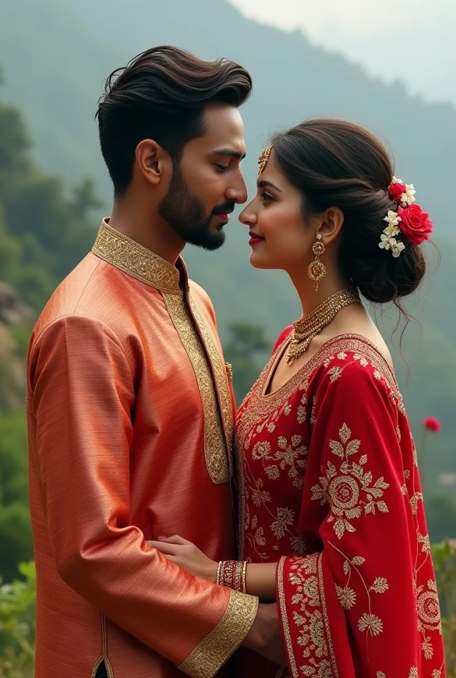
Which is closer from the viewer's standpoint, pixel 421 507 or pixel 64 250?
pixel 421 507

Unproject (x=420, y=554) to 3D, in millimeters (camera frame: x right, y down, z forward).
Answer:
(426, 477, 1984)

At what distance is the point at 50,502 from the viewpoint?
1751 mm

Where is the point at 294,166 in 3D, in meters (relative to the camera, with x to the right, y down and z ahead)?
(0.14, -0.37, 1.95)

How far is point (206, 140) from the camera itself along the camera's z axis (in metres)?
1.96

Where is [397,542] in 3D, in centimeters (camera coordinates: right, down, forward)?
(33, 40, 174)

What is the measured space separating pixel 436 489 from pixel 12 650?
101ft

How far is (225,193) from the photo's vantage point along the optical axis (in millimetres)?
2001

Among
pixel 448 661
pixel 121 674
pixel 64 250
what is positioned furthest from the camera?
pixel 64 250

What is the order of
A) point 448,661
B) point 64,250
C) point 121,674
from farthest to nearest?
point 64,250, point 448,661, point 121,674

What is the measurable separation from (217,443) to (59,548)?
1.44 feet

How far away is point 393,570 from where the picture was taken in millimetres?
1735

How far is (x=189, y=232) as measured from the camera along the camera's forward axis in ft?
6.57

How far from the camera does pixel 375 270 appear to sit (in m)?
1.97

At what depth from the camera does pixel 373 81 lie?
59.9 metres

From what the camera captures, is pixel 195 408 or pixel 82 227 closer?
pixel 195 408

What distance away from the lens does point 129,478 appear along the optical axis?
178 cm

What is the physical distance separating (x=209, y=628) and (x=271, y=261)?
0.79m

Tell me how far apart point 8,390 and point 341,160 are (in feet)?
60.1

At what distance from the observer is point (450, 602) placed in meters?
3.46

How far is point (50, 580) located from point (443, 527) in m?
25.9

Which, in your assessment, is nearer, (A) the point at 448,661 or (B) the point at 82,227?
(A) the point at 448,661

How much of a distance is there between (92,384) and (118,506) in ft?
0.77
